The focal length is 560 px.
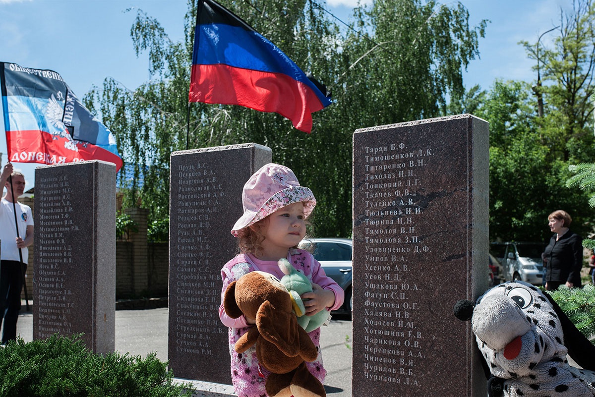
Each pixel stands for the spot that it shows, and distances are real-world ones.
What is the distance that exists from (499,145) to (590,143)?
16.5 feet

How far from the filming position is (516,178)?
71.8 feet

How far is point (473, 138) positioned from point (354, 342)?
186 cm

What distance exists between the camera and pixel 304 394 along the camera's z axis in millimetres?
2281

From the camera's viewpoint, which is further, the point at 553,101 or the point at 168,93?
the point at 553,101

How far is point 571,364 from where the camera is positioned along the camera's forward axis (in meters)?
6.34

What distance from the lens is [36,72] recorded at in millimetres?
8078

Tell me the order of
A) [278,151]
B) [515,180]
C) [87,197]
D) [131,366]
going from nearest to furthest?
[131,366]
[87,197]
[278,151]
[515,180]

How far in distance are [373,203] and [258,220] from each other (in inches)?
78.3

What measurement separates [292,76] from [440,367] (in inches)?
154

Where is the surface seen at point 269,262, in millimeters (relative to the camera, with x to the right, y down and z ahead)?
(-135, 309, 2699)

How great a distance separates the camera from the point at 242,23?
6.85 meters

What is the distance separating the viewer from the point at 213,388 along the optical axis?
462cm

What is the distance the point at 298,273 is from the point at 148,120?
1428 cm

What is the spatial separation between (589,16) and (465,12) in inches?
435

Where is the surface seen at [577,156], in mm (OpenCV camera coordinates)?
(11349, -1706, 22609)

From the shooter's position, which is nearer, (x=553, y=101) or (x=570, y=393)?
(x=570, y=393)

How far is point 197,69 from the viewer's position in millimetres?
6848

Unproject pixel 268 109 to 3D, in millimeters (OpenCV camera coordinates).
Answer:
(-345, -1074, 6758)

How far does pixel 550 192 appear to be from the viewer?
21344 millimetres

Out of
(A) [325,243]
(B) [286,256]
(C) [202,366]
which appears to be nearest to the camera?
(B) [286,256]

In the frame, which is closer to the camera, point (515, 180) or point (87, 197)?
point (87, 197)

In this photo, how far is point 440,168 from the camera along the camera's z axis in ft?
13.6
